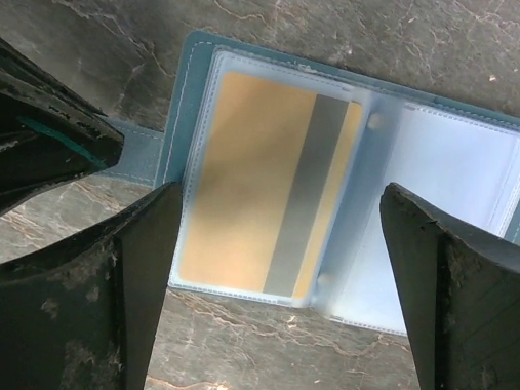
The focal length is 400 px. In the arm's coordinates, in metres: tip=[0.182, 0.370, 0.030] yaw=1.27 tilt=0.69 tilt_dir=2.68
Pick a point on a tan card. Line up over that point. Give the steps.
Tan card: at (246, 174)
Where the gripper would land: (276, 186)
Gap right in the picture ≈ -0.011 m
Gap up in the picture ≈ 0.005 m
Picture right, in the arm's axes = (cos(yaw), sin(yaw)) = (cos(1.27), sin(1.27)) = (0.296, 0.955)
Picture up, in the arm's axes = (-sin(yaw), cos(yaw)) = (-0.955, 0.296)
Move = gap right × picture right + gap up × picture up = -0.011 × (0.296, 0.955) + 0.005 × (-0.955, 0.296) = (-0.008, -0.009) m
Goal = tip + move = (0.182, 0.370) + (-0.008, -0.009) = (0.174, 0.361) m
Distance to move = √((-0.008)² + (-0.009)²) = 0.012 m
Lined up to begin with (within 0.02 m)? 0.012 < 0.02, so yes
